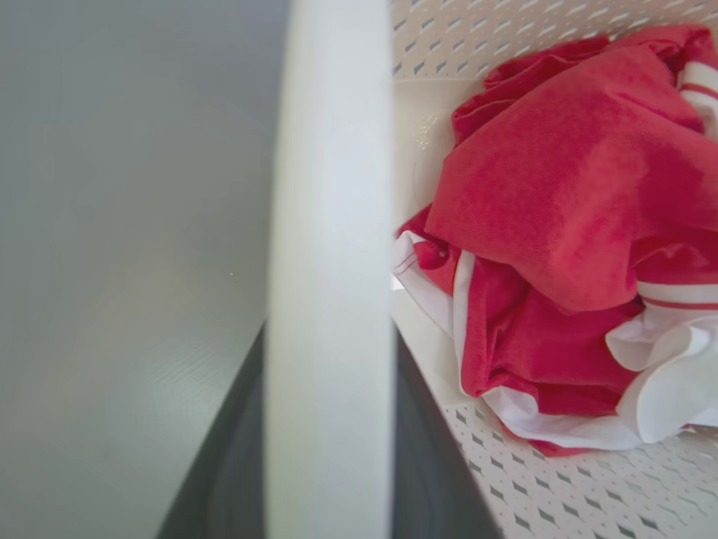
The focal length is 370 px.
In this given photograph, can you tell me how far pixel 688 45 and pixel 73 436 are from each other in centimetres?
33.7

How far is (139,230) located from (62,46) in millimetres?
91

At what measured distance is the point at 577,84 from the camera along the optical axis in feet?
0.44

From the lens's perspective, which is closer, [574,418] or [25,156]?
[25,156]

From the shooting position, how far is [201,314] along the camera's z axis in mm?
191

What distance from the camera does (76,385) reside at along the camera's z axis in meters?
0.17

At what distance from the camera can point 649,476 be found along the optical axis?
0.16m

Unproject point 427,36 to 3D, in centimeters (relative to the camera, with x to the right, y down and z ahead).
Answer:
(2.8, -9.6, 14.9)

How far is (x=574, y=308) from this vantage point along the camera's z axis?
15.8 centimetres

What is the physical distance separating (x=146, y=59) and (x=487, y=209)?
17.3cm

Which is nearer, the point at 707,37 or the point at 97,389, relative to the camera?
the point at 707,37

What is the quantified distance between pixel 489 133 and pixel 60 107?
19.4 centimetres

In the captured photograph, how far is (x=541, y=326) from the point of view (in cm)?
18.6

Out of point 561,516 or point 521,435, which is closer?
point 561,516

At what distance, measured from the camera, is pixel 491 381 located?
7.64 inches

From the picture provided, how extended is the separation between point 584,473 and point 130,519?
0.781 feet

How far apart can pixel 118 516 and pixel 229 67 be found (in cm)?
25.8

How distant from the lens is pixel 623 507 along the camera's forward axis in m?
0.15

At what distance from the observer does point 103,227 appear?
0.17m

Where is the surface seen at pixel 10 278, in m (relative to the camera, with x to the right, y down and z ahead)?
(-0.168, 0.005, 0.155)

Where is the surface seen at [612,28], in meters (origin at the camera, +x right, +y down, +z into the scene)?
(0.109, -0.104, 0.160)
